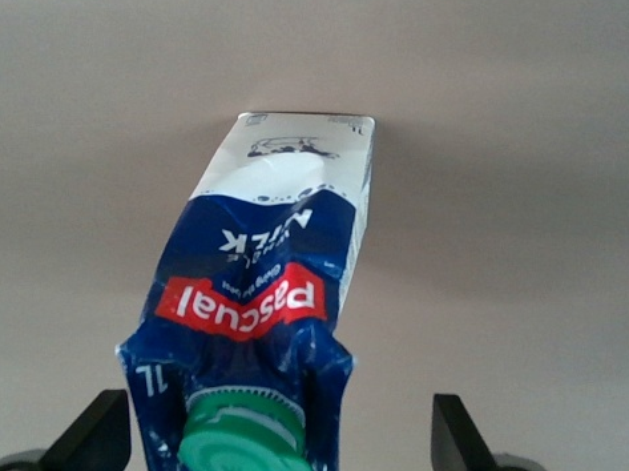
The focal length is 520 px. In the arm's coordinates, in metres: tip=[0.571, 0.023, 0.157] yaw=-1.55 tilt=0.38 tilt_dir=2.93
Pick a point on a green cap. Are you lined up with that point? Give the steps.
Green cap: pixel (244, 437)
Where the gripper would land: (285, 406)
Offset right in the picture ≈ -0.003 m
Offset up in the picture ≈ 0.033 m, after correcting for the viewing angle (in raw pixels, the point is below the landing spot)
Picture right, in the arm's axes = (cos(yaw), sin(yaw)) = (cos(-1.55), sin(-1.55)) = (0.021, -1.000)
Picture up, in the arm's axes = (-sin(yaw), cos(yaw)) = (1.000, 0.021)
Move = offset right × picture right + offset up × picture up = -0.003 × (0.021, -1.000) + 0.033 × (1.000, 0.021) = (0.033, 0.004) m
Target = tip + move = (0.571, 0.023) + (0.033, 0.004) = (0.604, 0.027) m
Distance to move = √(0.033² + 0.004²) = 0.033 m
Lined up (within 0.02 m)? 0.033 ≥ 0.02, so no
